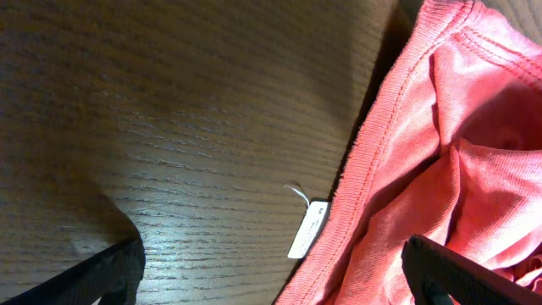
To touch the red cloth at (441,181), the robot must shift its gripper 8.4 cm right, 0.0 cm up and 4.4 cm forward.
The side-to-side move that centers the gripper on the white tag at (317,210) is 2.2 cm right.
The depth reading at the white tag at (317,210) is 13.4 cm.
